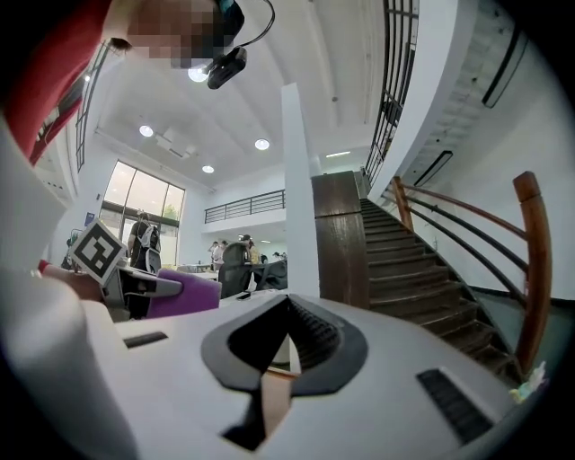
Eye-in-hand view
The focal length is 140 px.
(1) What's the depth to the cloth seen at (181, 295)? Reply in plain English.
Solution: About 0.19 m.
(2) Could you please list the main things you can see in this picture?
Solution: Staircase, railings, pillar, window, office chair, people, ceiling lights, black-and-white marker, purple object
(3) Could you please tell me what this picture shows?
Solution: A wide-angle camera view over a gripper shows a bright, high-ceilinged indoor space with a dark staircase on the right, and a purple object, a black-and-white marker and several people on the left and in the background.
(4) Give me the range from the camera to point (210, 145). Reply in plain English.
Solution: The camera is 4.01 m from point (210, 145).
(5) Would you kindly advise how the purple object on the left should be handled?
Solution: Grip it gently and move it slowly.
